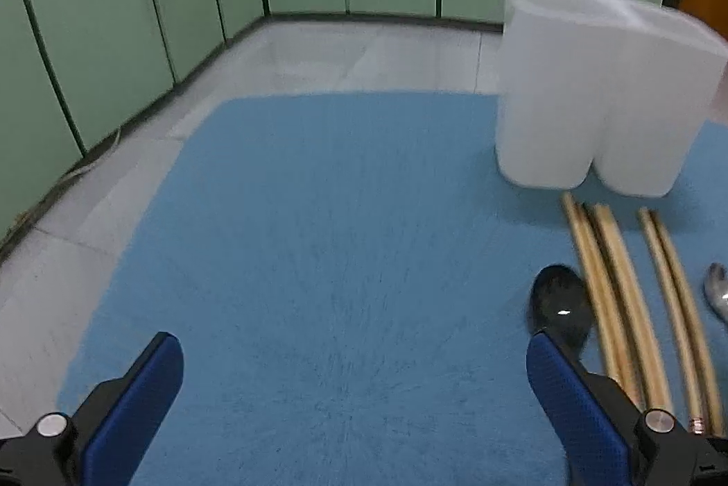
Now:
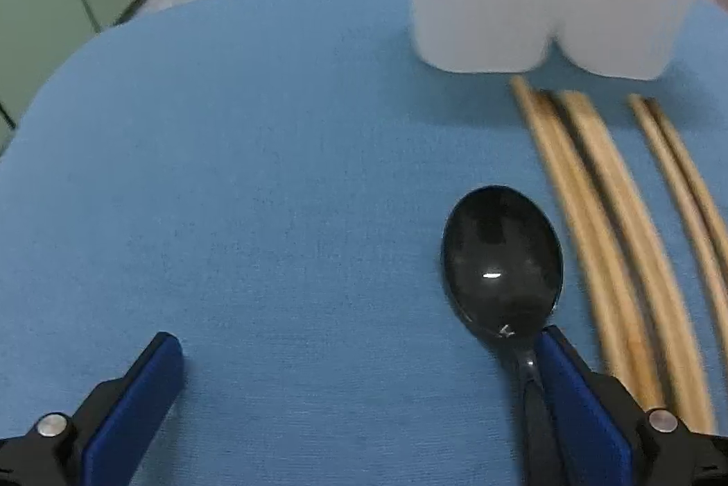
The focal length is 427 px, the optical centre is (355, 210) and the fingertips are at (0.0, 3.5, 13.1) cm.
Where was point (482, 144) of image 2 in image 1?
[537, 237]
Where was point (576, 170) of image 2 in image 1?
[597, 256]
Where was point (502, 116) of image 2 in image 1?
[553, 220]
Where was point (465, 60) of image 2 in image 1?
[532, 178]
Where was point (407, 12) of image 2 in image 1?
[492, 134]
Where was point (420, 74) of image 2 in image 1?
[500, 185]
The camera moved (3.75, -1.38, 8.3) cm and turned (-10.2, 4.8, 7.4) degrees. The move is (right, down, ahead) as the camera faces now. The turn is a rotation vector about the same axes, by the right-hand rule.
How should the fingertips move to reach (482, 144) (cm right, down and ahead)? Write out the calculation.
In image 1: (537, 237)
Lens distortion: too large to triangulate
Estimated depth ≈ 14.8 cm
Right of the camera ≈ 4.6 cm
Down from the camera ≈ -2.4 cm
From the fingertips = (right, down, depth) - fingertips = (4.6, -2.4, 14.8) - (0.0, 3.5, 13.1) = (4.6, -5.9, 1.7) cm
Between the fingers? no
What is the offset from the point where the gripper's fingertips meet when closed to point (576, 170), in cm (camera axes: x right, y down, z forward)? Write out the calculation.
In image 1: (597, 256)
Lens distortion: too large to triangulate
Estimated depth ≈ 13.6 cm
Right of the camera ≈ 7.8 cm
Down from the camera ≈ -1.4 cm
From the fingertips = (right, down, depth) - fingertips = (7.8, -1.4, 13.6) - (0.0, 3.5, 13.1) = (7.8, -4.9, 0.5) cm
Between the fingers? no
